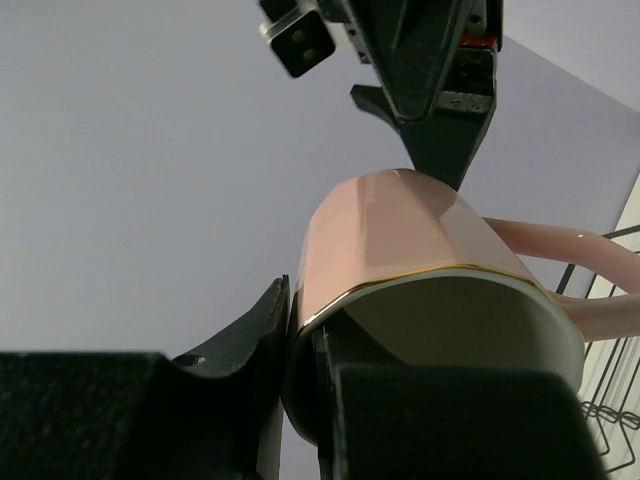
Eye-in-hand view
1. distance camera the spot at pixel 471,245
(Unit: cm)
10.4 cm
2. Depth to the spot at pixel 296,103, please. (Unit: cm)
66.8 cm
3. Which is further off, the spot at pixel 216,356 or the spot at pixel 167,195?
the spot at pixel 167,195
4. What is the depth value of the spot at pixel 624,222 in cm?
70.7 cm
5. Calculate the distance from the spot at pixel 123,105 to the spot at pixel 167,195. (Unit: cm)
16.9 cm
